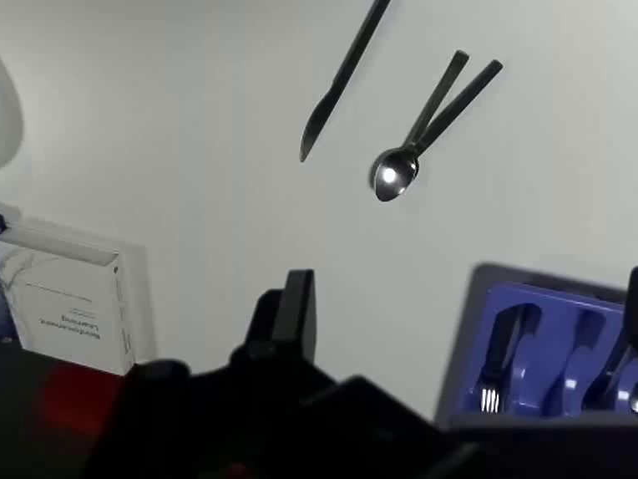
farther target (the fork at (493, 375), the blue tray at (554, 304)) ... the fork
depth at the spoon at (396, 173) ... 654 mm
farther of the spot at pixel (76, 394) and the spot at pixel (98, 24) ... the spot at pixel (76, 394)
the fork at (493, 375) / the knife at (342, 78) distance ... 415 mm
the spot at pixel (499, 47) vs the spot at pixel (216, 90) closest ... the spot at pixel (499, 47)
